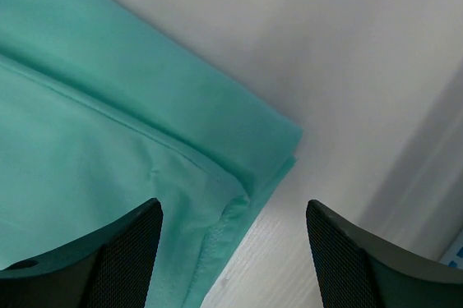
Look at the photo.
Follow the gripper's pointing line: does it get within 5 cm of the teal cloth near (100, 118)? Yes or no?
No

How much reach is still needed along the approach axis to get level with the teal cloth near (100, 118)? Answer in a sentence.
Measured along the approach axis, the fingertips are short of the teal cloth near (100, 118) by 5.4 cm.

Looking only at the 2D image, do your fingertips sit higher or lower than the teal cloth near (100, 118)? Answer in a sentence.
The fingertips are lower in the 2D image.

